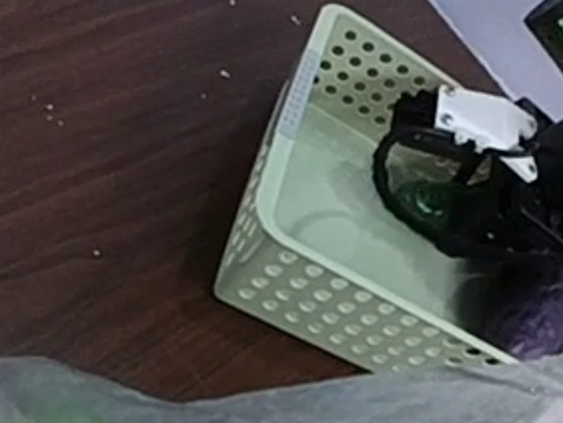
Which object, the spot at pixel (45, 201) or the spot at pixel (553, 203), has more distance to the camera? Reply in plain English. Of the spot at pixel (45, 201) and the spot at pixel (553, 203), the one farther from the camera is the spot at pixel (553, 203).
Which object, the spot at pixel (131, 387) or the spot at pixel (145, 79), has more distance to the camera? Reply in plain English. Of the spot at pixel (131, 387) and the spot at pixel (145, 79), the one farther from the camera is the spot at pixel (145, 79).
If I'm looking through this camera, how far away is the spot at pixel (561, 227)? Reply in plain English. The spot at pixel (561, 227) sits 41.6 cm from the camera.
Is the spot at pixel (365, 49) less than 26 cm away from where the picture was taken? nope
